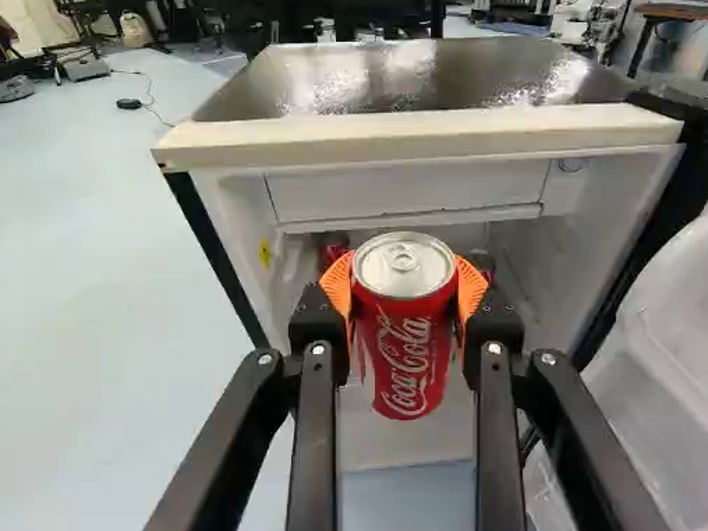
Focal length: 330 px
Prompt: Wider than 3 cm? I mean the silver lid.
Response: yes

Prompt: camera to the silver lid distance pls
Response: approximately 17.3 cm

